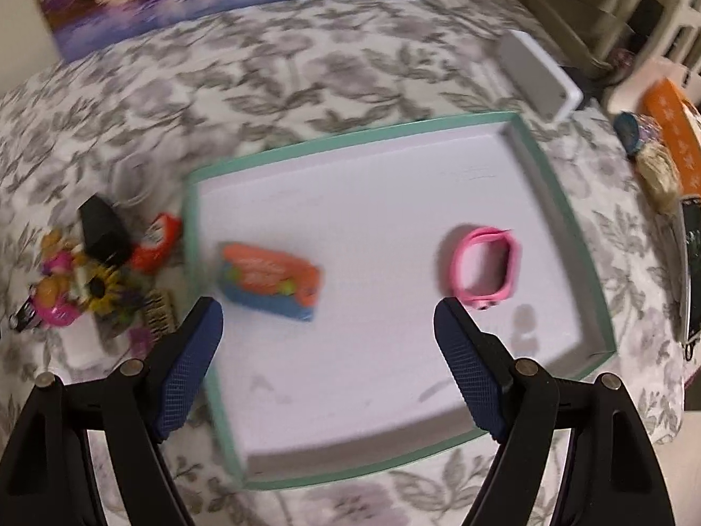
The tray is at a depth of 22.2 centimeters.
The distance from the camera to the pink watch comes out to 22.4 centimeters.
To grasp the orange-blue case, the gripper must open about 4.1 centimeters.
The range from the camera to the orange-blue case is 20.7 centimeters.
